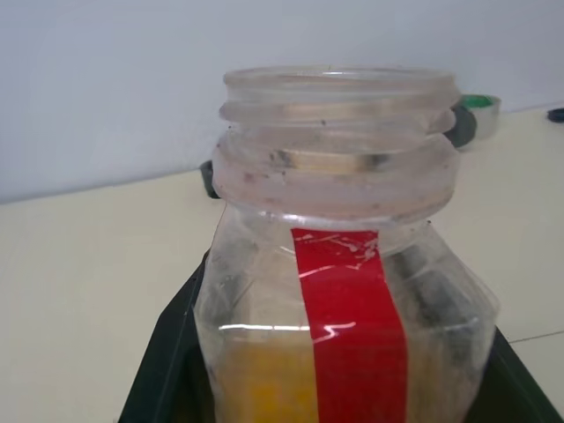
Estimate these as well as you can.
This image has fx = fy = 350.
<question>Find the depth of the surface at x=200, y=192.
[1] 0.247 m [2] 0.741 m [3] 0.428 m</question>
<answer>3</answer>
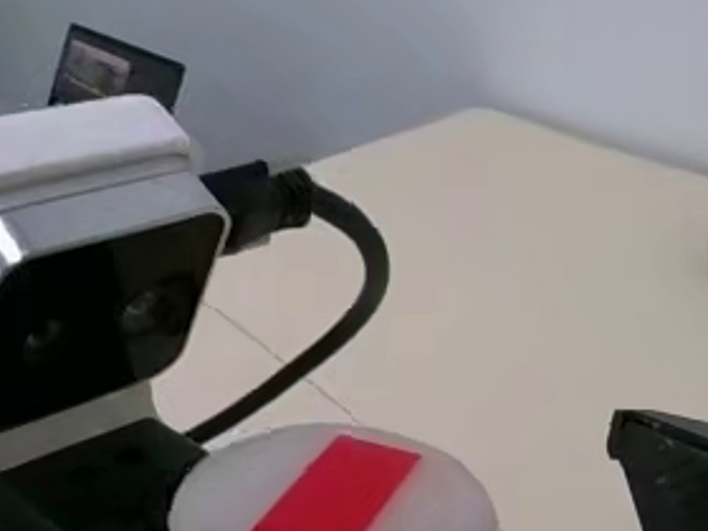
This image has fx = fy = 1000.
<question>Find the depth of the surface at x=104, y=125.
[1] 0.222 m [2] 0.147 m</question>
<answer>2</answer>
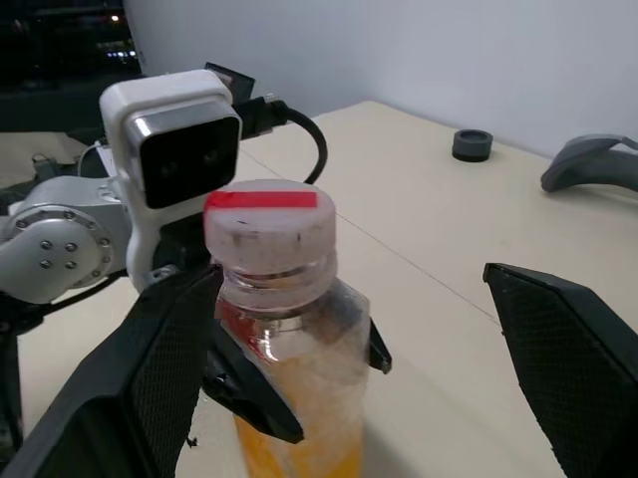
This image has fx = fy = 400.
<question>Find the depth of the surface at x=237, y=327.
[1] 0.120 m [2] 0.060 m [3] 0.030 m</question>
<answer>1</answer>
